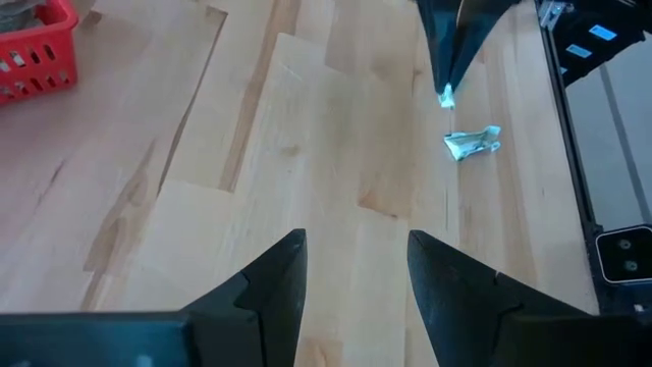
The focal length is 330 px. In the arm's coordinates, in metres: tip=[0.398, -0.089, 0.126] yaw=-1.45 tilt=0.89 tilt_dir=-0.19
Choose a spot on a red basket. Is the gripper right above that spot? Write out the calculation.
Red basket: at (37, 49)
Spot straight below the gripper: (282, 297)
Offset right in the image ≈ -0.147 m
Offset up in the image ≈ 0.107 m
Image right, in the arm's axes = (cos(yaw), sin(yaw)) = (cos(-1.45), sin(-1.45)) = (0.121, -0.993)
Image up, in the arm's axes = (-sin(yaw), cos(yaw)) = (0.993, 0.121)
Move = offset right × image right + offset up × image up = -0.147 × (0.121, -0.993) + 0.107 × (0.993, 0.121) = (0.088, 0.159) m
New position = tip + move = (0.398, -0.089) + (0.088, 0.159) = (0.486, 0.070) m
Distance to move = √(0.088² + 0.159²) = 0.182 m
Lined up (within 0.02 m)? 0.182 ≥ 0.02, so no
